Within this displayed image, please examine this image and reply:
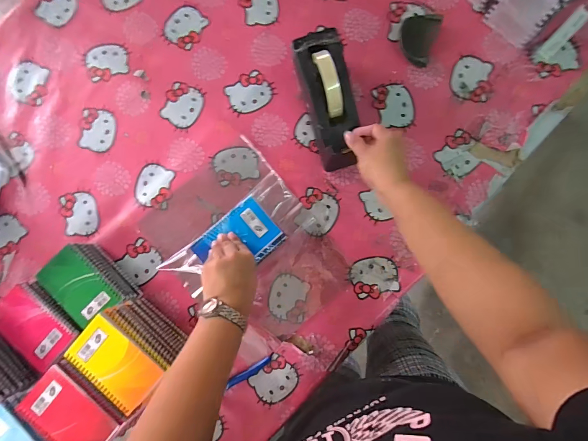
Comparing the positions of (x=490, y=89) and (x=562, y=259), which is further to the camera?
(x=562, y=259)

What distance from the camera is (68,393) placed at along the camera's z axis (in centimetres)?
46.2

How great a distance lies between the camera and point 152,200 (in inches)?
22.82

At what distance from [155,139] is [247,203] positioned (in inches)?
8.85

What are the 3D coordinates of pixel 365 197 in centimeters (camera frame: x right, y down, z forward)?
(12.9, -4.0, 56.3)

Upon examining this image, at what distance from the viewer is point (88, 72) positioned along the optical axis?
60.4cm

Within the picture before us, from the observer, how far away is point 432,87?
569 mm

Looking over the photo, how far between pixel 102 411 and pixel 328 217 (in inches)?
17.84

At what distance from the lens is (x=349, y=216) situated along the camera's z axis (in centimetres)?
56.5

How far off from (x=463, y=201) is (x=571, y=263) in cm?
101.2

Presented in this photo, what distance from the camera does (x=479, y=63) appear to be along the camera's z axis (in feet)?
1.852

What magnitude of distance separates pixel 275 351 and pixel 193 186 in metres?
0.329

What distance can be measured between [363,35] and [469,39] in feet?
0.638

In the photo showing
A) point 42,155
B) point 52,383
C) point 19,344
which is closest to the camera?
point 52,383

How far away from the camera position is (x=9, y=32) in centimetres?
62.4

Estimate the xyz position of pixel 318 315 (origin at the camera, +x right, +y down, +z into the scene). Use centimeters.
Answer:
(4.4, 16.8, 55.5)

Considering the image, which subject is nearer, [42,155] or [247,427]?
[247,427]

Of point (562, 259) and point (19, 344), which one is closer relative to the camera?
point (19, 344)

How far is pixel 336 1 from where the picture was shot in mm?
588

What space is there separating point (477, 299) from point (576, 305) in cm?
121.9

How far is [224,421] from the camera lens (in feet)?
1.784

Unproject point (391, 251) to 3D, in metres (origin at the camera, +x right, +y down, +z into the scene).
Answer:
(0.171, 0.054, 0.552)

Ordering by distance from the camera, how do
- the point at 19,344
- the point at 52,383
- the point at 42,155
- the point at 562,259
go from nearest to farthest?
the point at 52,383
the point at 19,344
the point at 42,155
the point at 562,259
